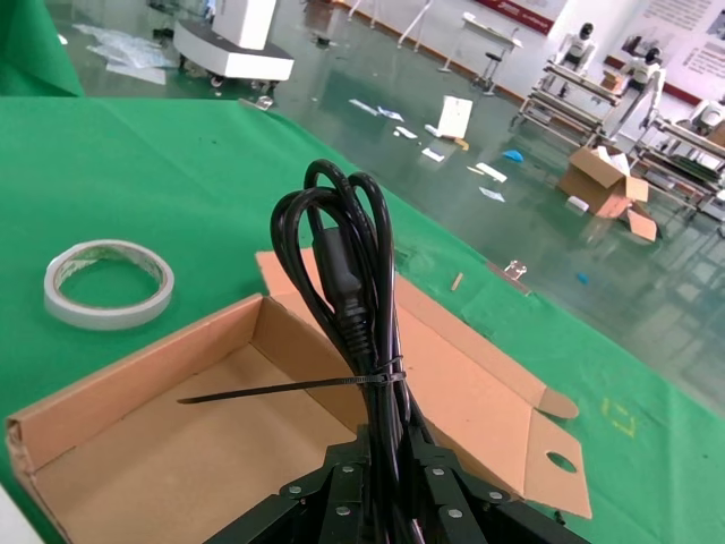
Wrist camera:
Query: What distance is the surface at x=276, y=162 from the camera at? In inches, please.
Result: I'd say 26.0 in.
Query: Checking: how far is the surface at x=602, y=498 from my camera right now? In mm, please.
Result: I'd say 388 mm.
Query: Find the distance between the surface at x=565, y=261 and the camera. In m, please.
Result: 3.112 m.
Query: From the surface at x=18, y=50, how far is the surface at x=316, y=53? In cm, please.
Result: They're about 412.8 cm apart.
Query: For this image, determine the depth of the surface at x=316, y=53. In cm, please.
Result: 469.5 cm.
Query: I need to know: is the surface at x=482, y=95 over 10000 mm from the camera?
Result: No
